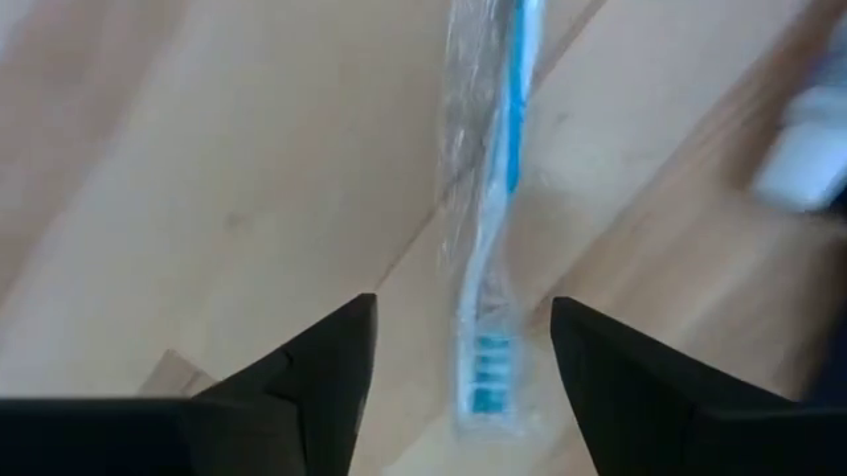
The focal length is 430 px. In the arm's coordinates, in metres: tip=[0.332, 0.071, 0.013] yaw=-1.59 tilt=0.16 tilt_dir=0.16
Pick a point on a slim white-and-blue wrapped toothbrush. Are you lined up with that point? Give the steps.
Slim white-and-blue wrapped toothbrush: at (492, 210)
Going straight down, the gripper lands at: (459, 281)
Error right in the picture ≈ 0.010 m
Error up in the picture ≈ 0.022 m
Picture right, in the arm's axes = (cos(yaw), sin(yaw)) = (cos(-1.59), sin(-1.59)) = (-0.019, -1.000)
Picture up, in the arm's axes = (-sin(yaw), cos(yaw)) = (1.000, -0.019)
Move = error right · picture right + error up · picture up = 0.010 · (-0.019, -1.000) + 0.022 · (1.000, -0.019) = (0.022, -0.010) m
Target = tip + move = (0.332, 0.071) + (0.022, -0.010) = (0.354, 0.061) m
Length of the move = √(0.022² + (-0.010)²) = 0.024 m
Lined up (within 0.02 m)? 0.024 ≥ 0.02, so no
